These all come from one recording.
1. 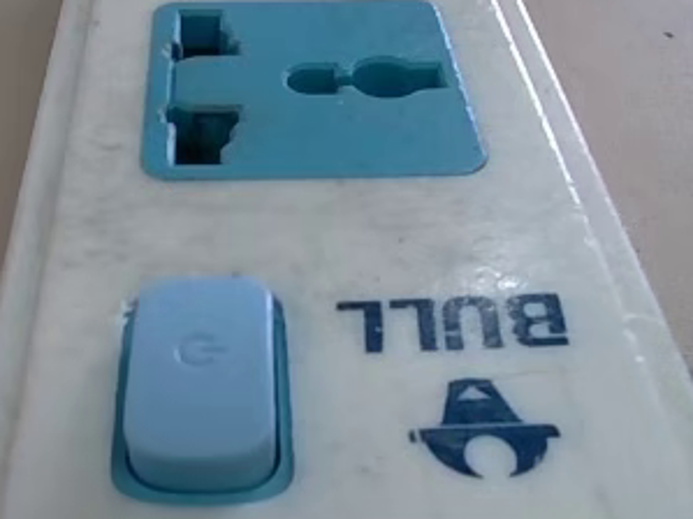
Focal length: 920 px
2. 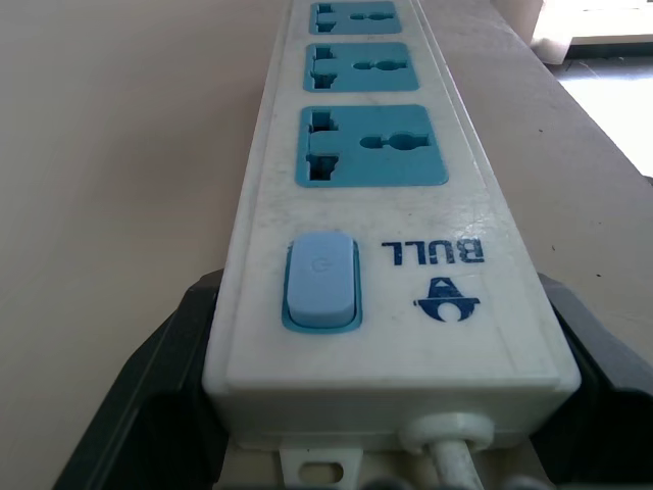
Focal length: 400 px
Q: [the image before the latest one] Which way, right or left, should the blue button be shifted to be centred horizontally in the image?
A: Right
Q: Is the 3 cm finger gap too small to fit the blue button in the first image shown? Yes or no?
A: No
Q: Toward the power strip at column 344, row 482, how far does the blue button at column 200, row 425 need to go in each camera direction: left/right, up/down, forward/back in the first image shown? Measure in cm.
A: Right by 1 cm, down by 0 cm and back by 0 cm
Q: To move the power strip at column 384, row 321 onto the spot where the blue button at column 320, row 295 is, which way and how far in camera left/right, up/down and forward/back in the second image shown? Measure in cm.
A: Left by 1 cm, up by 0 cm and forward by 0 cm
